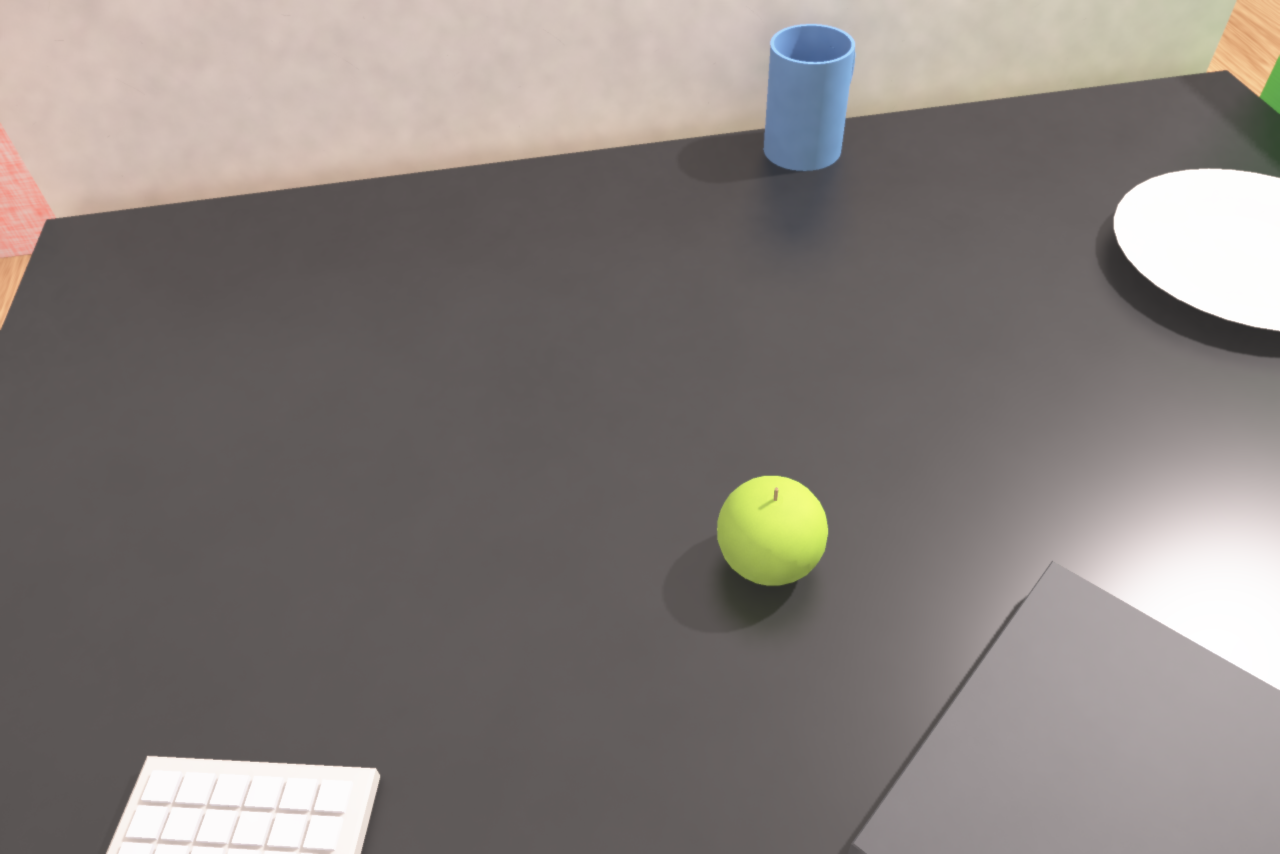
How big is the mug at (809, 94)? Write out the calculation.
Physical span ≈ 13.1 cm
Edges: (804, 170), (814, 24)
Span in the image = √((814 - 804)² + (170 - 24)²) = 146 px
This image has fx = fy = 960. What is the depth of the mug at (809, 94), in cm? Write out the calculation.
Depth = focal length · physical span / span in the image = 960 · 13.1 / 146 = 86.1 cm
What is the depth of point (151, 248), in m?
0.869
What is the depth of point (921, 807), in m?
0.484
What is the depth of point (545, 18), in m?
0.887
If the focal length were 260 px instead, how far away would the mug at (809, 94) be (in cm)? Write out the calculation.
Depth = focal length · physical span / span in the image = 260 · 13.1 / 146 = 23.3 cm
